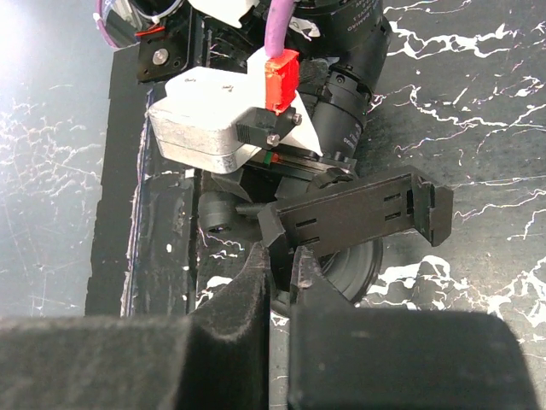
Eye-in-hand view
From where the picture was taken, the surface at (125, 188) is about 404 millimetres away.
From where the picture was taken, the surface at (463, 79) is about 287 millimetres away.
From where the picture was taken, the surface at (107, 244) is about 396 millimetres away.
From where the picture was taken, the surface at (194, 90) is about 162 millimetres away.
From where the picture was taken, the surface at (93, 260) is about 397 millimetres away.
